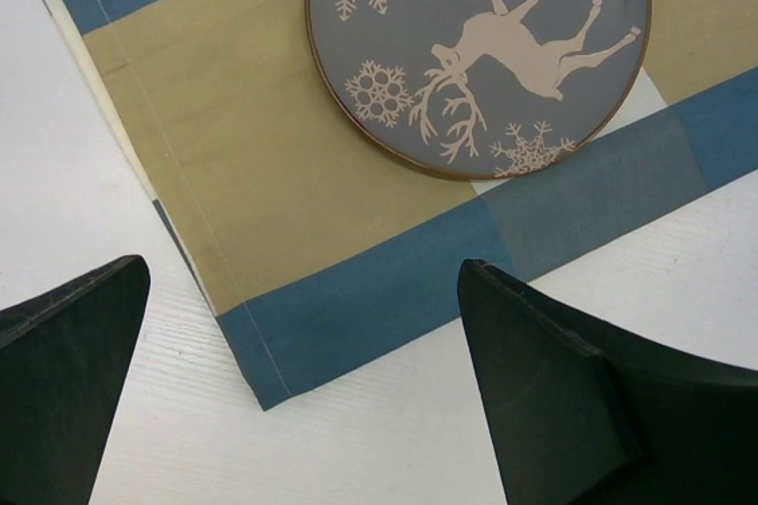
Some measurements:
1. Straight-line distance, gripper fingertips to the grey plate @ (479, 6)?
0.255 meters
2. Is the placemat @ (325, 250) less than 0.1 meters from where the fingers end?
no
